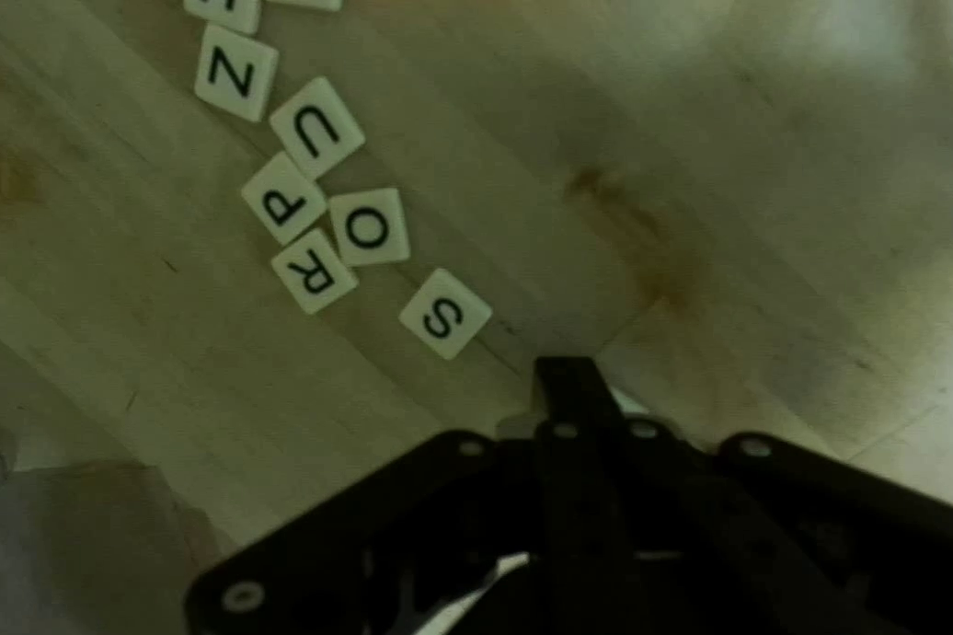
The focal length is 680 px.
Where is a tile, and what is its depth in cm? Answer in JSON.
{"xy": [444, 316], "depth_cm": 17.7}
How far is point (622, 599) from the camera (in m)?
0.08
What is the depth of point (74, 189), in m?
0.20
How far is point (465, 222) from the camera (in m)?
0.17
